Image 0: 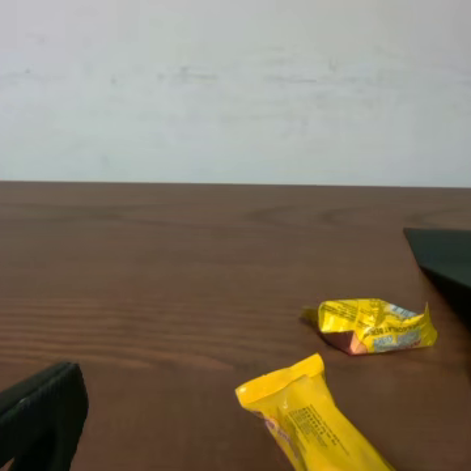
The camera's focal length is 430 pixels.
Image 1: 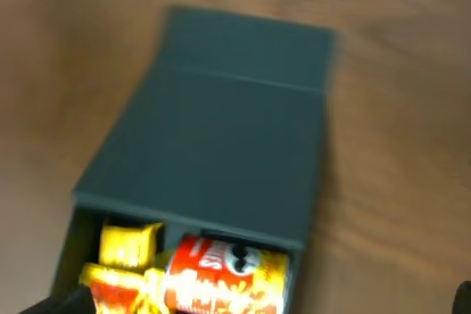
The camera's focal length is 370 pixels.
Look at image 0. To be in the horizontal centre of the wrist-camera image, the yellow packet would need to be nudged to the left.
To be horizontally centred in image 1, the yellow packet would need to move right.
